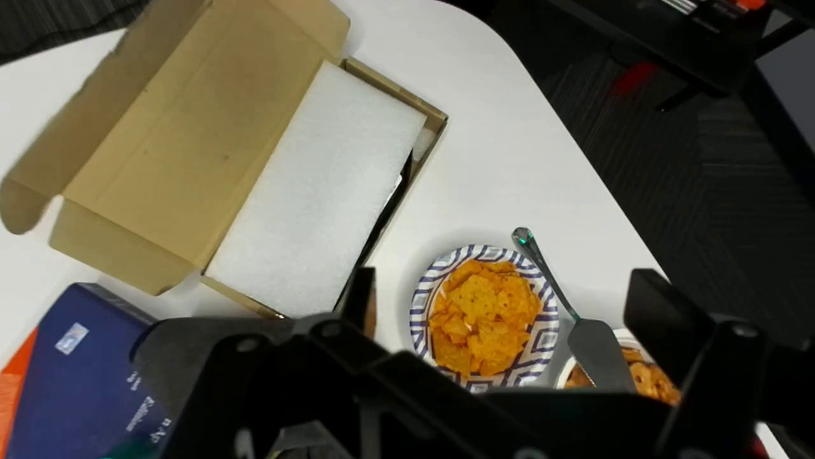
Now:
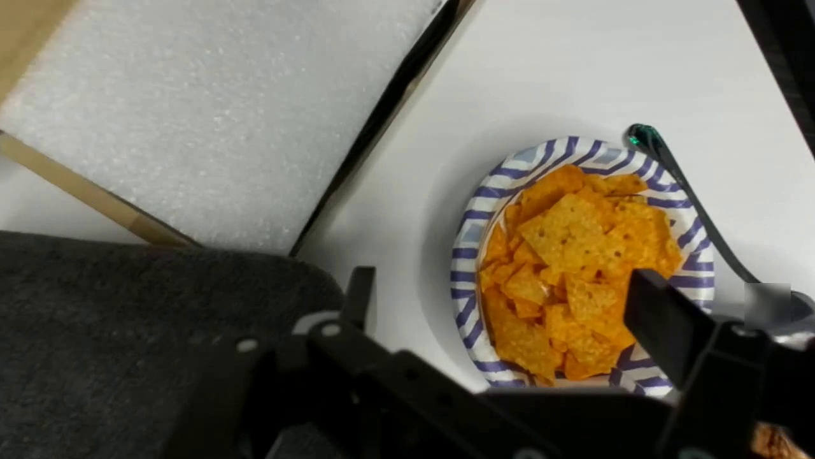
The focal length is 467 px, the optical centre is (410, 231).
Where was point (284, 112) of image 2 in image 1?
[324, 253]
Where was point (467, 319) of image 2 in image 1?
[419, 345]
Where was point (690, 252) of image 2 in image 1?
[544, 301]
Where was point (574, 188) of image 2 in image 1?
[477, 271]
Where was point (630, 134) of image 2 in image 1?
[514, 234]
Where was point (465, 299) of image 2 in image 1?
[417, 335]
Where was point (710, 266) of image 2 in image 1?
[556, 308]
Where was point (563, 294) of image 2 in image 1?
[477, 329]
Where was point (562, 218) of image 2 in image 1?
[470, 288]
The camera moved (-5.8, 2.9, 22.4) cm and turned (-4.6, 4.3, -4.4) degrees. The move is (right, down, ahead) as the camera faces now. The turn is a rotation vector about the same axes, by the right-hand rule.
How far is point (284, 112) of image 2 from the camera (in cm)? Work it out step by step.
Match in image 1: (324, 253)
Lens distortion: small
Without the rotation = (324, 253) rotated by (4.6, -4.3, 4.4) degrees = (287, 207)
Parallax in y = 207 - 112 = 95 px
Pixels from centre = 207 - 231 = -24 px
Depth = (focal length * move down - pixels from centre * move ahead) / parallax = (467 * 2.9 - (-24) * 22.4) / 95 = (1354.3 - (-537.6)) / 95 = 1891.9 / 95 = 19.9 cm
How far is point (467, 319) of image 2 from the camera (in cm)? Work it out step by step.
Match in image 1: (419, 345)
Lens distortion: small
Without the rotation = (419, 345) rotated by (4.6, -4.3, 4.4) degrees = (377, 305)
Parallax in x = 377 - 467 = -90 px
Pixels from centre = 377 - 410 = -33 px
Depth = (focal length * move right - pixels from centre * move ahead) / parallax = (467 * (-5.8) - (-33) * 22.4) / (-90) = (-2708.6 - (-739.2)) / (-90) = -1969.4 / (-90) = 21.9 cm
